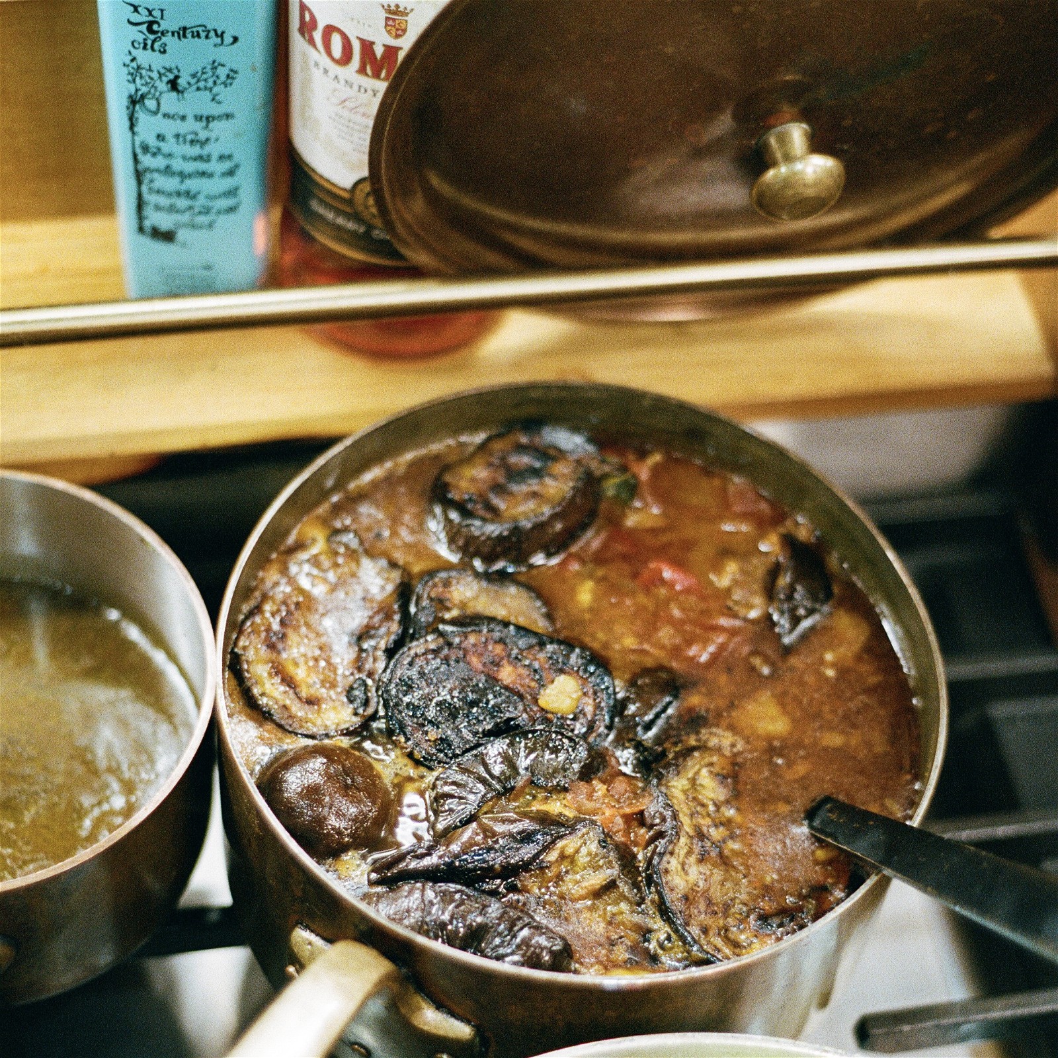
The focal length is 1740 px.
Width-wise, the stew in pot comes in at 243 millimeters.
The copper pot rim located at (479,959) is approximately 219 millimeters in width.
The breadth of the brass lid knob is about 34 millimeters.
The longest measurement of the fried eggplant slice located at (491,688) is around 81 millimeters.
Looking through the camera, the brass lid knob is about 595 millimeters away.
